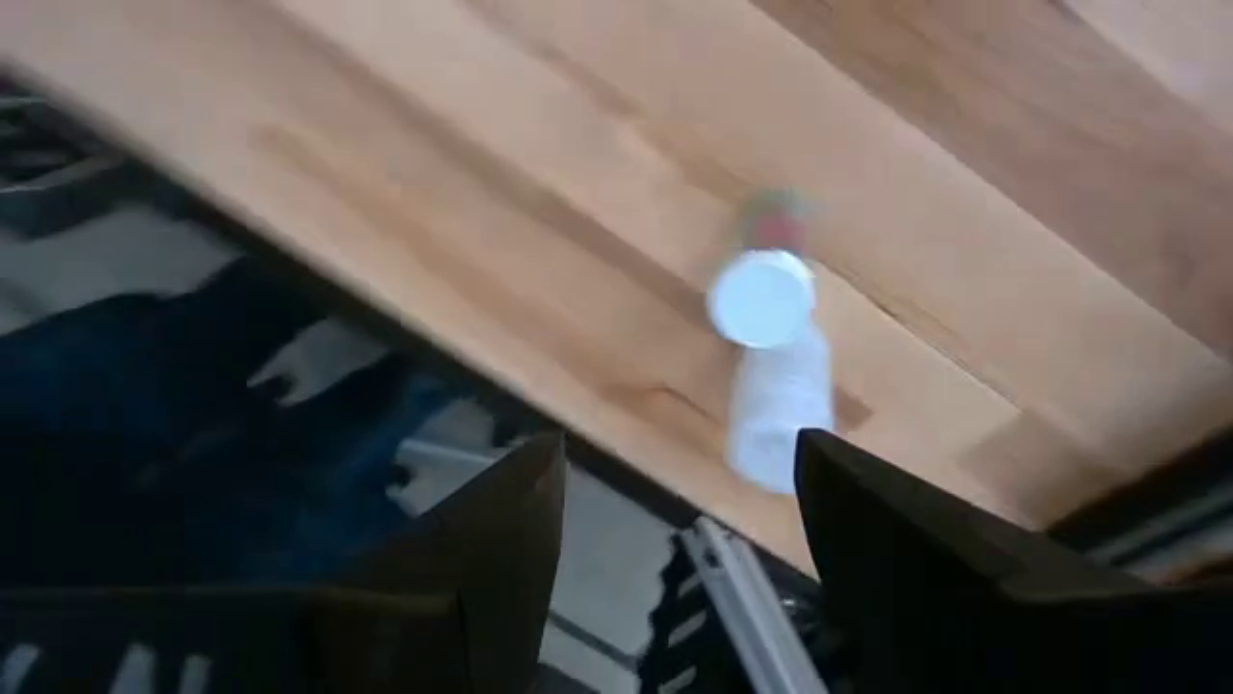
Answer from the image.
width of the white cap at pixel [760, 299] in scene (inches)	1
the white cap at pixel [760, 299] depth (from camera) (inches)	7
